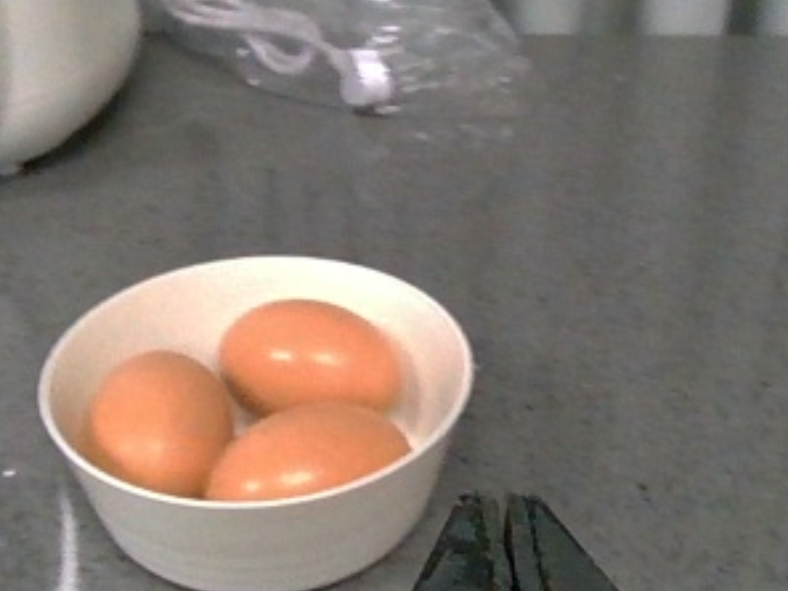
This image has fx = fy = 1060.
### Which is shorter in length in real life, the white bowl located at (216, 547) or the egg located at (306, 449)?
egg

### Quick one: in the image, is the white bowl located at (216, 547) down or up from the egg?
down

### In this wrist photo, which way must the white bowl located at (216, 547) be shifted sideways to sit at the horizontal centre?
right

